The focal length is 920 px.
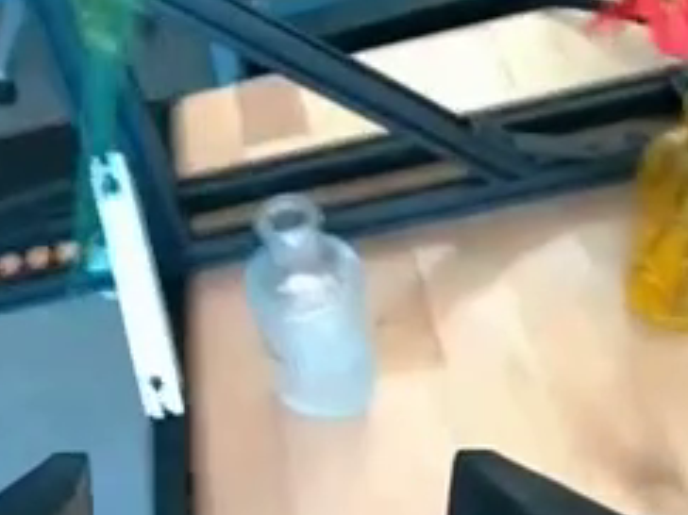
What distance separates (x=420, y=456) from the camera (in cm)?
49.2

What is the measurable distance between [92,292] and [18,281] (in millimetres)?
53

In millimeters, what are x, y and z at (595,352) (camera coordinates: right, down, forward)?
(133, 52, 524)

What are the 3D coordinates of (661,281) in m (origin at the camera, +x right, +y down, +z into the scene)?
(0.159, 0.014, 0.508)

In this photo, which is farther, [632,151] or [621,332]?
[632,151]

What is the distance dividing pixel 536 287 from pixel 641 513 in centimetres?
15.0

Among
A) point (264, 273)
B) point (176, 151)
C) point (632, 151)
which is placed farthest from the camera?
point (176, 151)

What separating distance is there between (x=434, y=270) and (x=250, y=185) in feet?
0.46

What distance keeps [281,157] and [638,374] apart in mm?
271

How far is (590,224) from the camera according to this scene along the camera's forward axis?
58.8cm

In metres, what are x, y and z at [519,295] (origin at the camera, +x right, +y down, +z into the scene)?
(0.098, 0.023, 0.558)

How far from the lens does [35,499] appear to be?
0.281 feet

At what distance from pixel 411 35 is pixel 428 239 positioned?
23.2 centimetres

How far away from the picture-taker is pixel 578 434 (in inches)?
19.29

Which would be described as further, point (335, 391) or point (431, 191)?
point (431, 191)

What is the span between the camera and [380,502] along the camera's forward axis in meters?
0.48

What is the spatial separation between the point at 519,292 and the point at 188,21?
24.4cm

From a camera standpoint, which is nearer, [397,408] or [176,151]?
[397,408]

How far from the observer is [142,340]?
1.692 feet

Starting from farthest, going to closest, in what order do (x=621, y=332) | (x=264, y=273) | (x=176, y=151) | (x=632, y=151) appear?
1. (x=176, y=151)
2. (x=632, y=151)
3. (x=621, y=332)
4. (x=264, y=273)

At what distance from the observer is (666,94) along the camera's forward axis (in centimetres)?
64.7

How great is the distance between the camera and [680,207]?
1.552 ft

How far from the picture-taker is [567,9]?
29.06 inches
